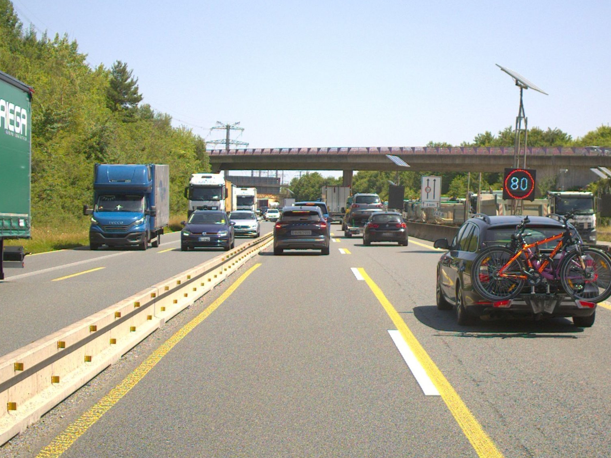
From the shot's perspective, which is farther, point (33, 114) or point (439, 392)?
point (33, 114)

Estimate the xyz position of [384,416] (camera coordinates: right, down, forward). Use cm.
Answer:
(59, 138, 1024)

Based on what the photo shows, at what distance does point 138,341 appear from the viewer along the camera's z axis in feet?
47.7

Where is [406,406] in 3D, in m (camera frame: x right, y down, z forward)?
(0.79, 1.38, 10.88)

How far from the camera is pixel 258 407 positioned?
34.8 ft

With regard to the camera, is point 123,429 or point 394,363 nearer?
point 123,429

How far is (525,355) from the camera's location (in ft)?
48.0

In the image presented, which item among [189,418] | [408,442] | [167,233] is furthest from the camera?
[167,233]

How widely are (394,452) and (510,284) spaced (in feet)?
25.2

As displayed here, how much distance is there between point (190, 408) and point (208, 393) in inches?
30.7

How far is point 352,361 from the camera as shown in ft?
45.1

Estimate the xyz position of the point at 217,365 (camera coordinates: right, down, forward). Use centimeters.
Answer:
(-86, 132, 1349)

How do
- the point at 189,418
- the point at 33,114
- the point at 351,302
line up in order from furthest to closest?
the point at 33,114, the point at 351,302, the point at 189,418

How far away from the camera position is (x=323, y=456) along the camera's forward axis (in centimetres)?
851

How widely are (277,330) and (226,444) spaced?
26.4 feet

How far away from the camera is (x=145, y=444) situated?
889 centimetres

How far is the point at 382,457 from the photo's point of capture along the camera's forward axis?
859cm

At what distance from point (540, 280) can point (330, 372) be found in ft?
13.6

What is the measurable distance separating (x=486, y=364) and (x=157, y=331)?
3.94 metres

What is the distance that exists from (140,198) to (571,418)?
141ft

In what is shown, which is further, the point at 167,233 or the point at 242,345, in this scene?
the point at 167,233

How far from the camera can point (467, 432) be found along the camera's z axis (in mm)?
9556

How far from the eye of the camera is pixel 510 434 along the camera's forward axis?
9.56 meters
